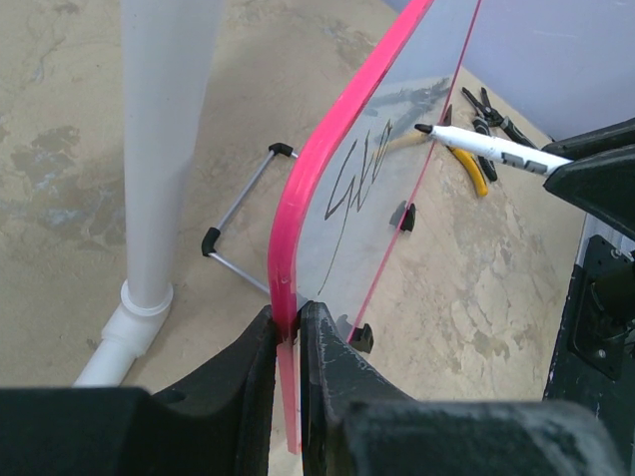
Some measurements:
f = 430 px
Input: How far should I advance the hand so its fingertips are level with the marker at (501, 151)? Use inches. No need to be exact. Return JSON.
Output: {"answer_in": 3}
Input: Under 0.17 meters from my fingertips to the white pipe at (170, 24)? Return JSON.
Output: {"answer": true}
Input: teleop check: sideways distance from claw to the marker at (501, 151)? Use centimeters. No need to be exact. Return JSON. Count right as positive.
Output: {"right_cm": 9}
